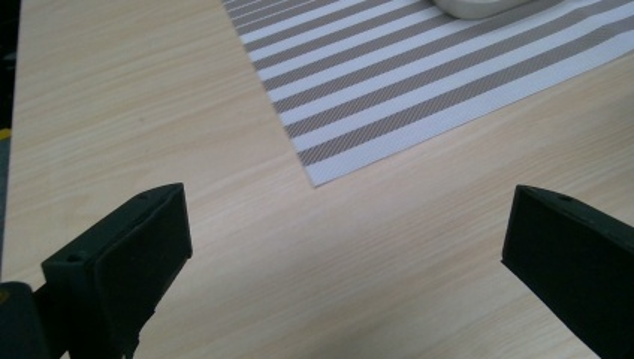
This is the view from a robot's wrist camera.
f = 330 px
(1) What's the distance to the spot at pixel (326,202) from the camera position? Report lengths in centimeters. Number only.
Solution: 18
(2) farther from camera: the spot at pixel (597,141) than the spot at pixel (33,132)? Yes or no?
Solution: No
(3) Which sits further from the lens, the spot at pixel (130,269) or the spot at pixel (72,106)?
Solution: spot at pixel (72,106)
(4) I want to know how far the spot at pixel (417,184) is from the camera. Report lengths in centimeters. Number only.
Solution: 18
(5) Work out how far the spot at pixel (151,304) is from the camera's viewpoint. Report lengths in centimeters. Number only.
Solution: 7
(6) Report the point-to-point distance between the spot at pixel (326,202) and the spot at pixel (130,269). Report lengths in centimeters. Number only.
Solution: 12
